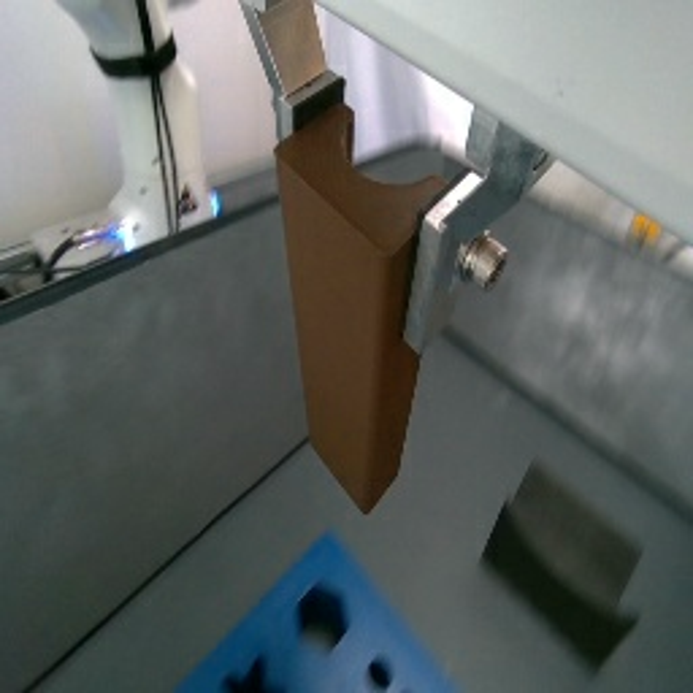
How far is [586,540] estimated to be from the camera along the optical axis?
1.463 ft

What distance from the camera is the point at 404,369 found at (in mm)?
148

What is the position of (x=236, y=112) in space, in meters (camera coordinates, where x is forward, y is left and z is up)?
(0.943, 0.227, 0.398)

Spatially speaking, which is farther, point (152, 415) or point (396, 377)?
point (152, 415)

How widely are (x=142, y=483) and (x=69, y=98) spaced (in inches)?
24.50

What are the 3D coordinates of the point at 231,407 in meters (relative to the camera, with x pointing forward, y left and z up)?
(0.457, 0.115, -0.047)

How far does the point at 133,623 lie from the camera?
372mm

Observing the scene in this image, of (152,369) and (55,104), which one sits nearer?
(152,369)

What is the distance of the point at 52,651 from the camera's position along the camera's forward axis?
1.125 feet

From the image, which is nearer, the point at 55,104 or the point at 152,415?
the point at 152,415

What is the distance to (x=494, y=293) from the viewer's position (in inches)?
25.29

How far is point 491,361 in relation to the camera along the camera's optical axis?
0.629m

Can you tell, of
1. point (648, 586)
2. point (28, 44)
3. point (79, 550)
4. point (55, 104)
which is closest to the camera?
point (79, 550)

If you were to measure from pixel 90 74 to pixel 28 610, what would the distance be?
0.697m

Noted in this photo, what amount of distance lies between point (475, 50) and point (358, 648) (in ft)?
1.100

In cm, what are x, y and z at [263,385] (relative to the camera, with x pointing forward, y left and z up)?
(48.1, 8.4, -3.1)

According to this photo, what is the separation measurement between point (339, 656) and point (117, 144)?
81.8 cm

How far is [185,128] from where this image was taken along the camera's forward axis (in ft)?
1.809

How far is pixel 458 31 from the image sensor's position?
0.073 m

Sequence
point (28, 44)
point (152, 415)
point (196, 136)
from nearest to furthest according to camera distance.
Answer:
point (152, 415)
point (196, 136)
point (28, 44)

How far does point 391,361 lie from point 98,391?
1.121ft

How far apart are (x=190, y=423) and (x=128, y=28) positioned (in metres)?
0.324

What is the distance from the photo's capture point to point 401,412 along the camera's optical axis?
0.173m
